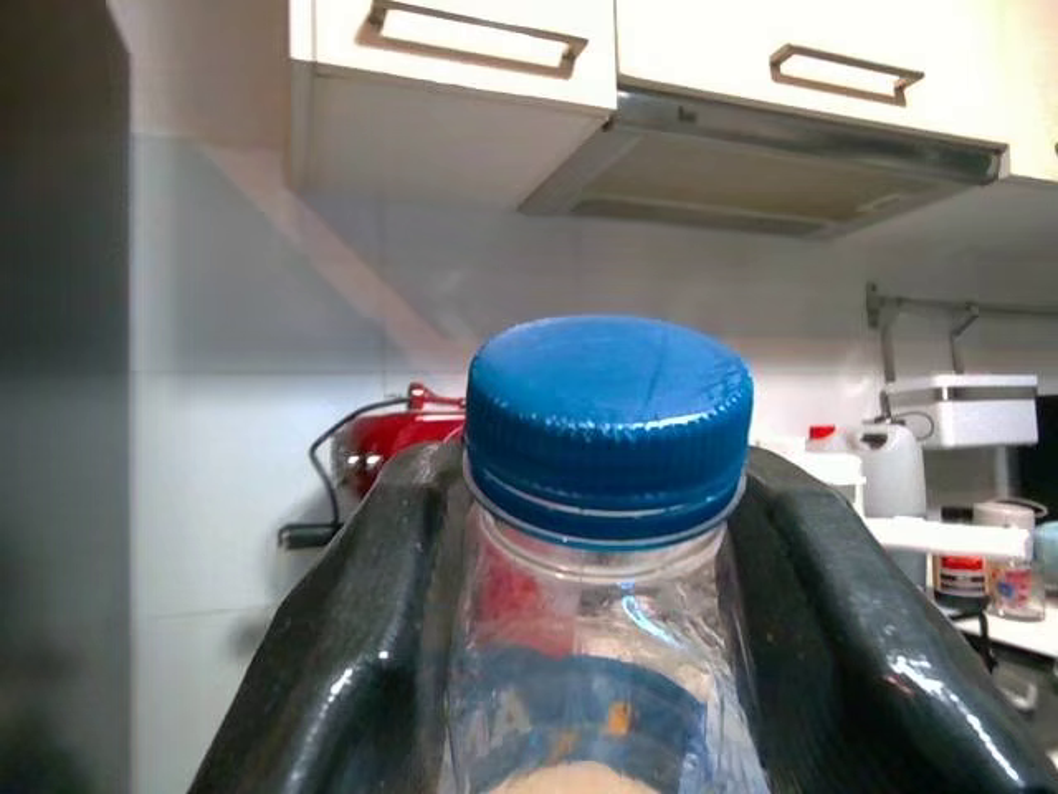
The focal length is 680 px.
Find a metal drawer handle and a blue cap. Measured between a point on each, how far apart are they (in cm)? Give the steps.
Metal drawer handle: pixel (905, 78), depth ≈ 75.3 cm
Blue cap: pixel (607, 422), depth ≈ 6.1 cm
Difference in the image plane ≈ 54.8 cm
Depth difference = 75.3 − 6.1 = 69.2 cm
Straight-line distance = √(difference in the image plane² + depth difference²) = √(54.8² + 69.2²) = 88.3 cm
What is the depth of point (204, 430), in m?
0.790
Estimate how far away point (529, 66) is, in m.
0.588
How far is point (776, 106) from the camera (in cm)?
68.0
